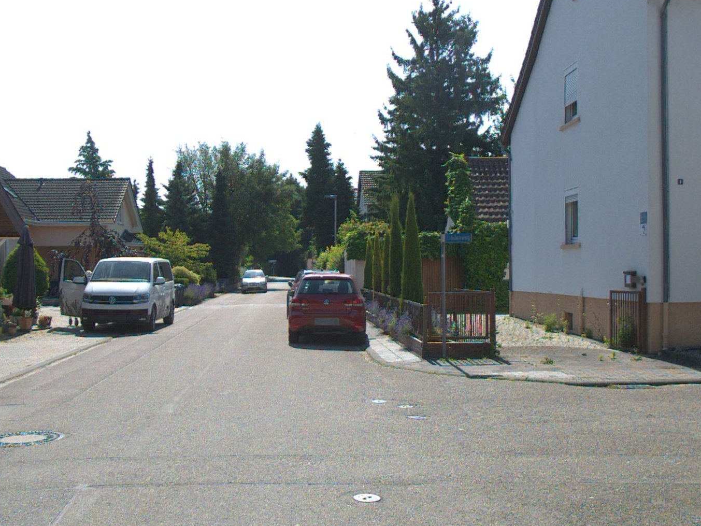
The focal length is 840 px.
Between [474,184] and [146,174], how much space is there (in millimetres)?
34997

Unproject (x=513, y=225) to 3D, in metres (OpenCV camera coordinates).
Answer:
(4.78, -1.06, 24.86)

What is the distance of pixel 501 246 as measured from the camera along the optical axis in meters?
29.6

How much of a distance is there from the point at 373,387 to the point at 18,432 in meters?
4.81

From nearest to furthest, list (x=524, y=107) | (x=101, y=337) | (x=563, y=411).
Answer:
1. (x=563, y=411)
2. (x=101, y=337)
3. (x=524, y=107)

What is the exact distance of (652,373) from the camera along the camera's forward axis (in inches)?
508

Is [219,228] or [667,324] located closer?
[667,324]

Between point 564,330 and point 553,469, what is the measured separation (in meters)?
13.6

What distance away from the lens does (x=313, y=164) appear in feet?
230

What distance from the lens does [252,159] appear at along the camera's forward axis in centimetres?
6747

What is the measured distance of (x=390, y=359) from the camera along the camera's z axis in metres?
15.1

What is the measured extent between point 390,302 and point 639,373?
810 cm

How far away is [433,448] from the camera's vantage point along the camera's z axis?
7.38m

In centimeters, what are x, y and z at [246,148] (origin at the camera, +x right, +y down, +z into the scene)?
(-830, -876, 6678)

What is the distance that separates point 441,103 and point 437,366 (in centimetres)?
4561

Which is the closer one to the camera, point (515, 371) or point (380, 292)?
point (515, 371)

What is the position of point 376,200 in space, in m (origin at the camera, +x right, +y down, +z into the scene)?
(1.86, -4.20, 59.68)

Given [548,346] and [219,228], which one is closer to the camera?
[548,346]

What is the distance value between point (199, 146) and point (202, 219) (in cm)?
842

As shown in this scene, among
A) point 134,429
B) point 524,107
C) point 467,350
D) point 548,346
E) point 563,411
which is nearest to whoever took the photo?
point 134,429

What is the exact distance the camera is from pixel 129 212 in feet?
166

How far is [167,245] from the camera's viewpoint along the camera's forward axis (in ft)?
160

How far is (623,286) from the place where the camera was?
16714mm
